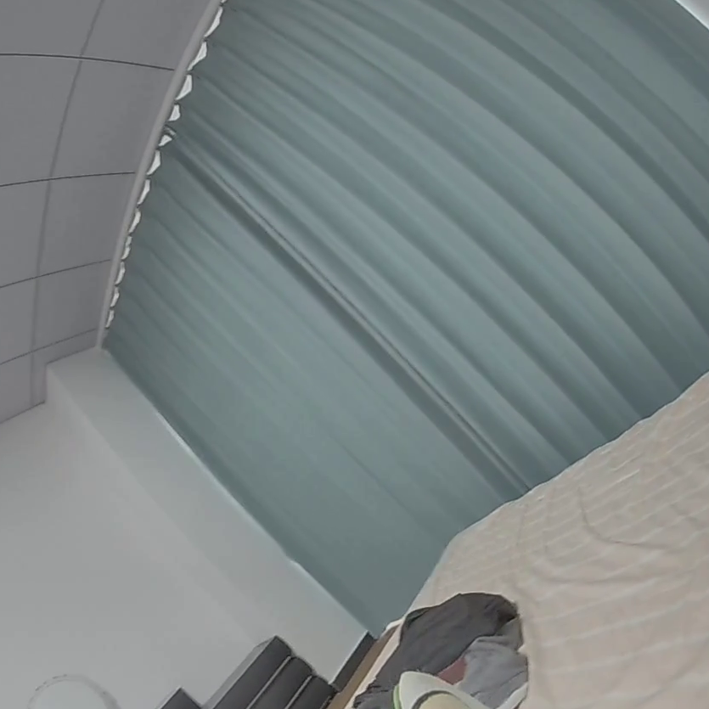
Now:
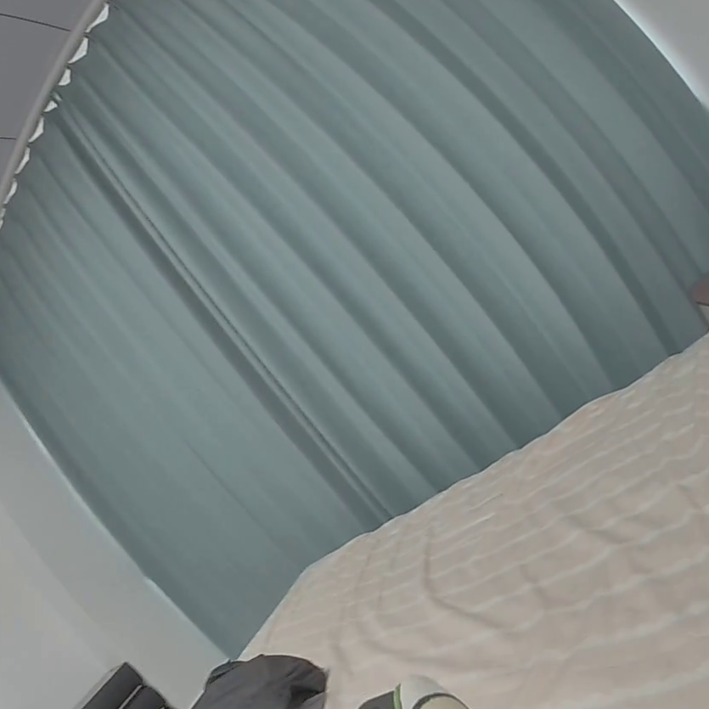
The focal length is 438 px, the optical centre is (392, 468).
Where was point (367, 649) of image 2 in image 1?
[546, 584]
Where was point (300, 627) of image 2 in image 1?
[468, 580]
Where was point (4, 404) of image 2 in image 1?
[146, 413]
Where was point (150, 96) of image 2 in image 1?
[269, 125]
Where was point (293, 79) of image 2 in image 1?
[407, 101]
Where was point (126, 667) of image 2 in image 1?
[276, 641]
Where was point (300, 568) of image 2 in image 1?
[439, 540]
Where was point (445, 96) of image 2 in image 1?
[549, 107]
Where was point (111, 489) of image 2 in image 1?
[256, 481]
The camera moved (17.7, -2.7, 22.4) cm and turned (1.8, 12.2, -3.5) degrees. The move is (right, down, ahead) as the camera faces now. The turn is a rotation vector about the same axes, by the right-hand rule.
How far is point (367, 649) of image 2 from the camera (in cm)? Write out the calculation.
Match in image 1: (546, 584)
Lens distortion: too large to triangulate
Estimated depth: about 80.5 cm
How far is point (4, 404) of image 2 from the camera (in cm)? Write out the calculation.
Match in image 1: (146, 413)
Lens distortion: too large to triangulate
Estimated depth: about 217.8 cm
